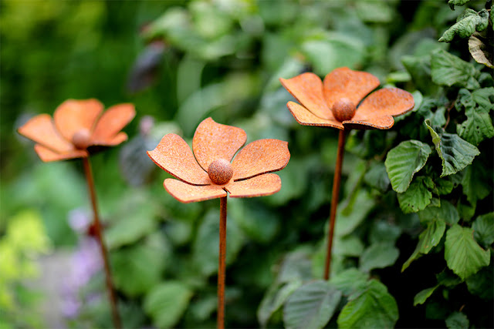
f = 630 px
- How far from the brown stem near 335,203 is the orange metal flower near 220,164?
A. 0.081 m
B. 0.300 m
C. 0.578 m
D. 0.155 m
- D
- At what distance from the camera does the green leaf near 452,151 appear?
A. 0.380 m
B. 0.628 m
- B
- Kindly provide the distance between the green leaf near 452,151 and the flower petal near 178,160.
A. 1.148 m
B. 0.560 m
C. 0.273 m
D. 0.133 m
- C
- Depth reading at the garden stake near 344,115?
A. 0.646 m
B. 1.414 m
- A
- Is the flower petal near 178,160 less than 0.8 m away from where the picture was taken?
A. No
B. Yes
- B
